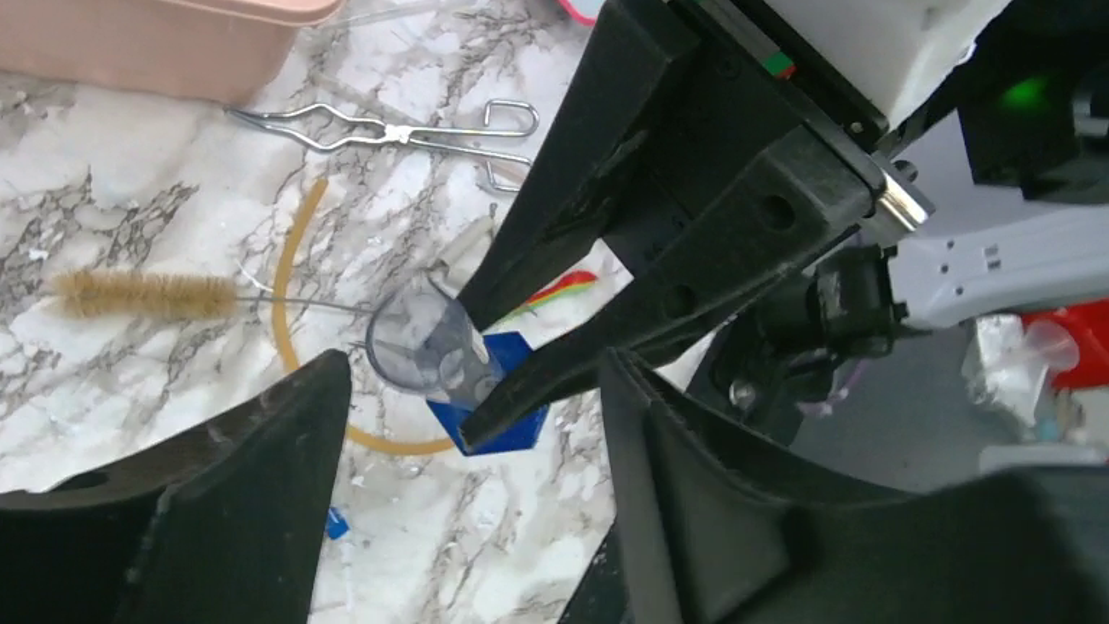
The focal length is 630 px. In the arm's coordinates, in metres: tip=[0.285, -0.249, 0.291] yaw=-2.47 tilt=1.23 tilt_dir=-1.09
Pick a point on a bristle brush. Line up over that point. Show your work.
Bristle brush: pixel (96, 292)
Spot straight below the gripper: (286, 441)
Gap right in the image ~ -0.109 m
Gap up in the image ~ 0.071 m
Image right, in the arm's axes = (cos(yaw), sin(yaw)) = (cos(-2.47), sin(-2.47)) = (-0.783, -0.622)
Image up, in the arm's axes = (-sin(yaw), cos(yaw)) = (0.622, -0.783)
Move = gap right * image right + gap up * image up = -0.109 * (-0.783, -0.622) + 0.071 * (0.622, -0.783) = (0.130, 0.012) m
Target = tip + move = (0.285, -0.249) + (0.130, 0.012) = (0.415, -0.237) m
Length of the move = sqrt(0.130**2 + 0.012**2) = 0.131 m
Lined up already (within 0.02 m)? 0.131 >= 0.02, so no
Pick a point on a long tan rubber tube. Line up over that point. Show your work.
Long tan rubber tube: pixel (381, 444)
Spot straight below the gripper: (286, 441)
Gap right in the image ~ 0.060 m
Gap up in the image ~ 0.000 m
Image right, in the arm's axes = (cos(yaw), sin(yaw)) = (cos(-2.47), sin(-2.47)) = (-0.783, -0.622)
Image up, in the arm's axes = (-sin(yaw), cos(yaw)) = (0.622, -0.783)
Move = gap right * image right + gap up * image up = 0.060 * (-0.783, -0.622) + 0.000 * (0.622, -0.783) = (-0.047, -0.037) m
Target = tip + move = (0.285, -0.249) + (-0.047, -0.037) = (0.238, -0.286) m
Length of the move = sqrt((-0.047)**2 + (-0.037)**2) = 0.060 m
Lined up already (within 0.02 m)? 0.060 >= 0.02, so no
